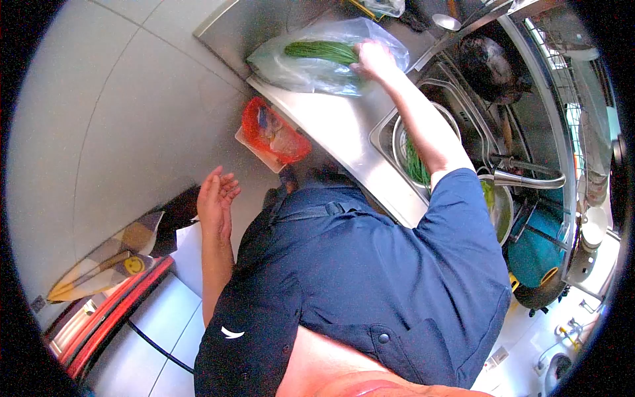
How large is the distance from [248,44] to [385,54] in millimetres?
341

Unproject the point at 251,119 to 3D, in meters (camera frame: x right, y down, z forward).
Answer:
(-0.225, -0.233, 0.662)

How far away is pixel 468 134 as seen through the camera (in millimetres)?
638

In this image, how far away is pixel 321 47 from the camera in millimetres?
432

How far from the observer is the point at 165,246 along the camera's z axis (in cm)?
62.1

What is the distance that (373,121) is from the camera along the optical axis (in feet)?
1.899

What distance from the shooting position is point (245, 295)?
0.227m

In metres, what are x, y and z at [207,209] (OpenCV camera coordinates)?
(-0.217, 0.047, 0.367)

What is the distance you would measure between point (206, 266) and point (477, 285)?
445 millimetres

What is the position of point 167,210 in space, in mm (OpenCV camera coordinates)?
(-544, 90, 599)

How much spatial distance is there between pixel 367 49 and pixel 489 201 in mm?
793

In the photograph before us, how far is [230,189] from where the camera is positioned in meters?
0.434

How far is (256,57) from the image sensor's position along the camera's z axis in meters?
0.413

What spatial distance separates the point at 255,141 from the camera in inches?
27.70

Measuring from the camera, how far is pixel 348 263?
0.227 metres
